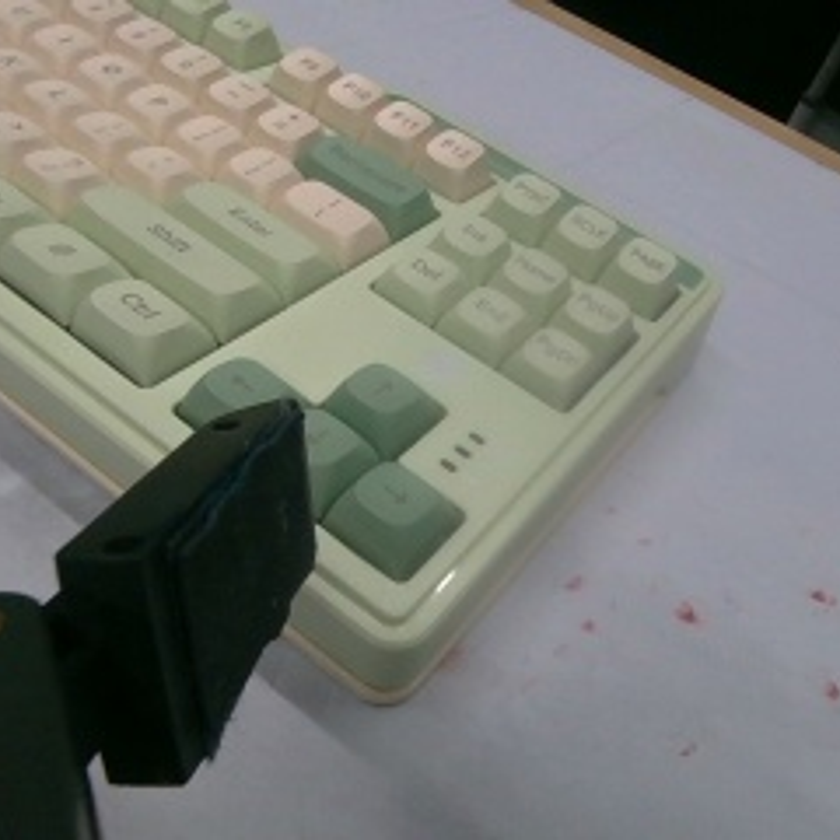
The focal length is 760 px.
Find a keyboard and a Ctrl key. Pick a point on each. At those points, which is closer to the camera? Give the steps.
Keyboard: at (180, 225), depth: about 17.3 cm
Ctrl key: at (127, 323), depth: about 14.9 cm
Compare the depths: 14.9 < 17.3
Closer to the camera: Ctrl key
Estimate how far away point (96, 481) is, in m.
0.15
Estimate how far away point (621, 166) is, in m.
0.34
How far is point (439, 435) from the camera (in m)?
0.16
